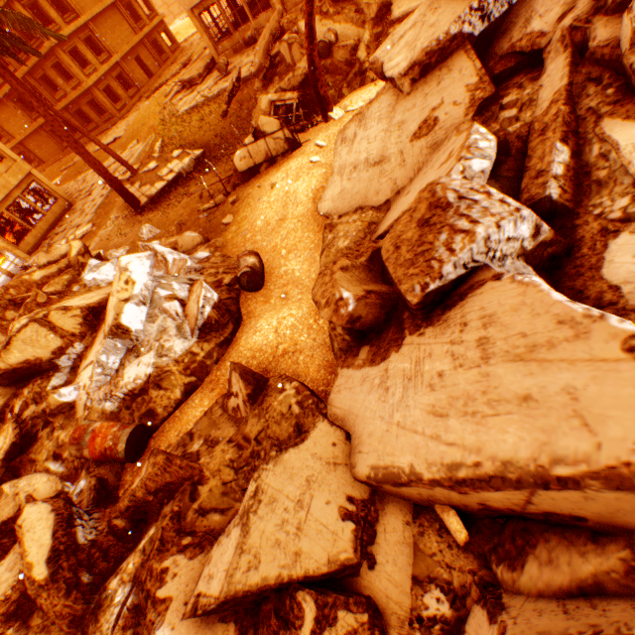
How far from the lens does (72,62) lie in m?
27.3

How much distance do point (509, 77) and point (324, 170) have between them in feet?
12.3

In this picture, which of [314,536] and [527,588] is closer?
[527,588]

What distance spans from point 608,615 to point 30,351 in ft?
28.3

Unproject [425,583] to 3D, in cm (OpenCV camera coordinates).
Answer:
(85, 210, 250)

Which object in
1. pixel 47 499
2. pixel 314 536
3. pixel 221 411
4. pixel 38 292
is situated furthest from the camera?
pixel 38 292

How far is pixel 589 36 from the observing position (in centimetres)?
381

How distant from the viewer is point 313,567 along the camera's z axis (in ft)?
8.41

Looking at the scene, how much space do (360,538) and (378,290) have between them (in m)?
2.52

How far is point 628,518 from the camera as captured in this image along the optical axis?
5.44ft

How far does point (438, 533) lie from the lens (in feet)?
8.68

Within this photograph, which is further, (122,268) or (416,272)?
(122,268)

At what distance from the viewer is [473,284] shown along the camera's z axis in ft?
9.56

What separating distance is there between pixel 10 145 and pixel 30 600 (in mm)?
49836

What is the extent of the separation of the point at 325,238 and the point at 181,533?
501 centimetres

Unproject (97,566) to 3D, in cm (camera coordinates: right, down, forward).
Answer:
(-248, 281, 358)

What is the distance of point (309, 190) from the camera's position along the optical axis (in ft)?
23.9

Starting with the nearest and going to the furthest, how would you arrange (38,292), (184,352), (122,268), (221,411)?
(221,411) < (184,352) < (122,268) < (38,292)

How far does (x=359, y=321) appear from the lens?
12.0 ft

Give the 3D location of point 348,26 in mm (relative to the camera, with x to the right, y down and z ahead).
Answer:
(1156, -10770, 11742)

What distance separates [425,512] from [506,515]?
0.66 m

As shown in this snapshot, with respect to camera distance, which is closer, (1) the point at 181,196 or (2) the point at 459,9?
(2) the point at 459,9

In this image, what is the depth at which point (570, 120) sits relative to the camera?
3764 mm
